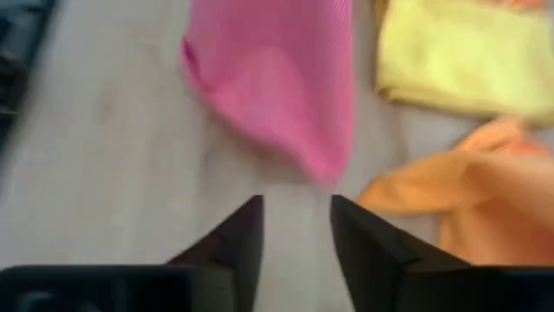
**TCP to the yellow towel at (466, 56), side/vertical/depth components? Reply in plain English.**
The move is 190 millimetres right, 52 millimetres up and 215 millimetres forward.

**I need the distance from the fingertips to the orange towel at (483, 183). Reply in plain English.**
The fingertips are 170 millimetres from the orange towel at (483, 183).

